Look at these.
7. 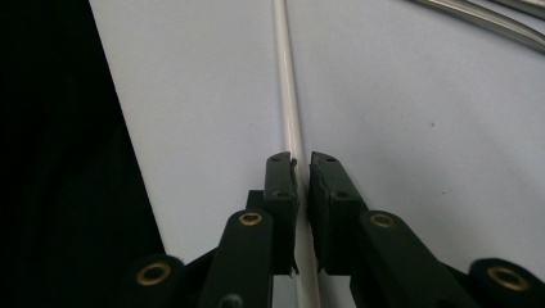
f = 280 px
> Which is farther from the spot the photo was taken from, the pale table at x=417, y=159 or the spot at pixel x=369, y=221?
the pale table at x=417, y=159
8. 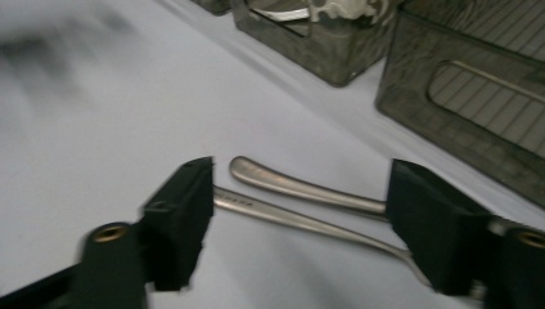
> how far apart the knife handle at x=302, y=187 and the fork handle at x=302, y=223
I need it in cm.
approx. 2.3 cm
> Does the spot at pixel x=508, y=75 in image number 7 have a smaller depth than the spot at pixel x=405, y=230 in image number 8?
no
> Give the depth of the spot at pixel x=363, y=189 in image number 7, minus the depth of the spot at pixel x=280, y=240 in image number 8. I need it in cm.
-5.3 cm
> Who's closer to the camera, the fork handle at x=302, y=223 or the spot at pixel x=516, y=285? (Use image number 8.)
the spot at pixel x=516, y=285
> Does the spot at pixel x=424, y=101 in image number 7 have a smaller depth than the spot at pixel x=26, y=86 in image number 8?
yes
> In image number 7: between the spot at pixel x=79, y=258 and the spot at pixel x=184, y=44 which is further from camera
the spot at pixel x=79, y=258
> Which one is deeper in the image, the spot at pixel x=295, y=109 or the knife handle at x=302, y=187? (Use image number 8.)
the spot at pixel x=295, y=109
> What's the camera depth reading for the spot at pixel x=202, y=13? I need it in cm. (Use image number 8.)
approx. 32.5 cm
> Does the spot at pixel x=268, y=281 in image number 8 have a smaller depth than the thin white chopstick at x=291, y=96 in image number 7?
no
